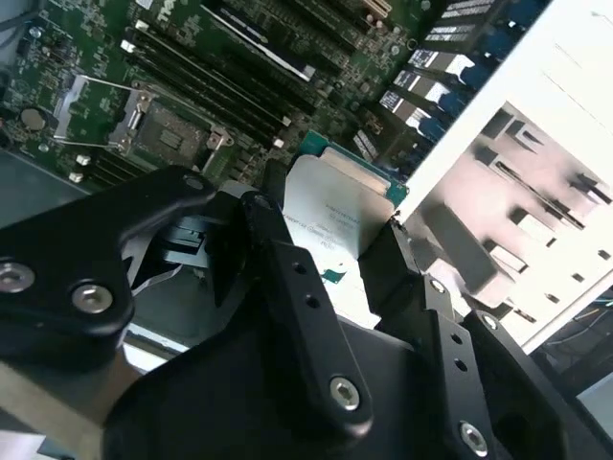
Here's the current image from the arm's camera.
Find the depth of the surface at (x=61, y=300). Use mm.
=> 59mm
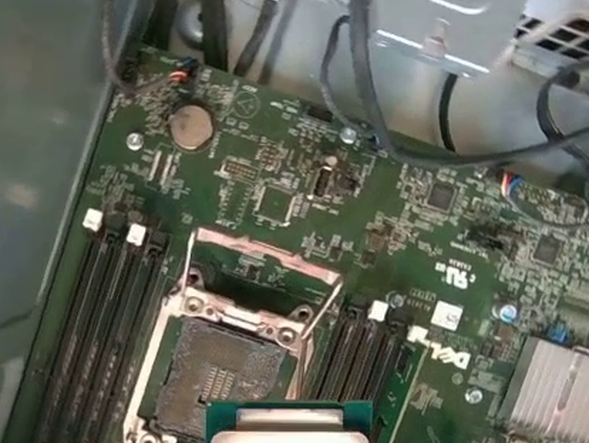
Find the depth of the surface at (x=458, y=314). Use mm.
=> 280mm
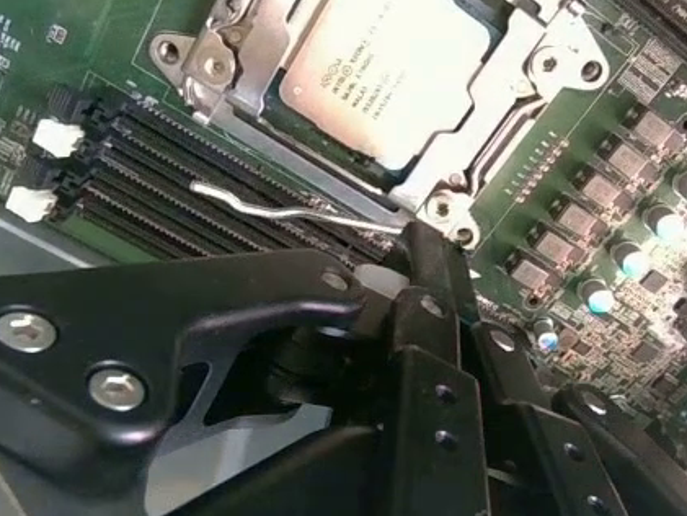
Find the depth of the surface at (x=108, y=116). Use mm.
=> 171mm
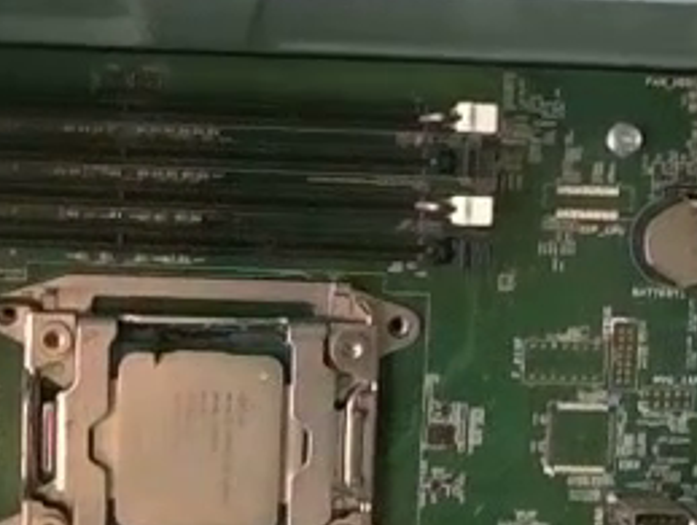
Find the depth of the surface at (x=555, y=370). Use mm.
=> 272mm
